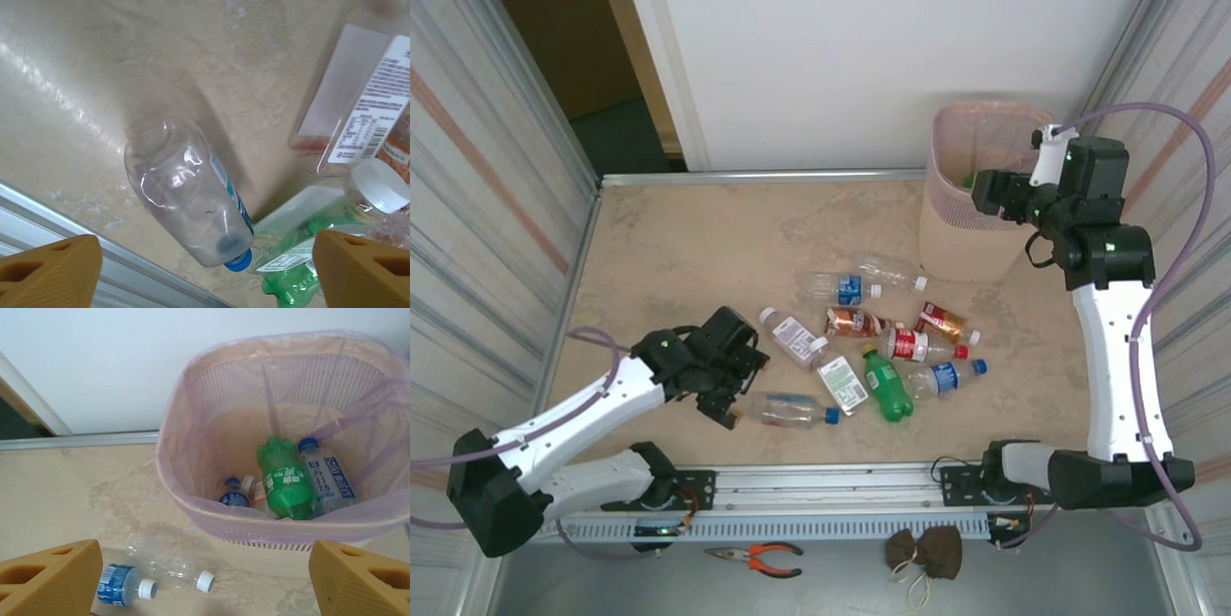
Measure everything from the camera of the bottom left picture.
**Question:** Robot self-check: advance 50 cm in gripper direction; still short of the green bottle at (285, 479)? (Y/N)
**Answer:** N.

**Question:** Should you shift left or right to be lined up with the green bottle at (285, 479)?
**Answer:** Right.

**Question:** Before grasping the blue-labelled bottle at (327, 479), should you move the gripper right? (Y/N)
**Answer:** Y.

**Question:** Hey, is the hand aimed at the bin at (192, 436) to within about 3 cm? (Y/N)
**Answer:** N.

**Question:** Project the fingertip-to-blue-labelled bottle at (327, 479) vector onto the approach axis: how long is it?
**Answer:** 23.2 cm.

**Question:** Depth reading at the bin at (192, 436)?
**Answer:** 32.8 cm.

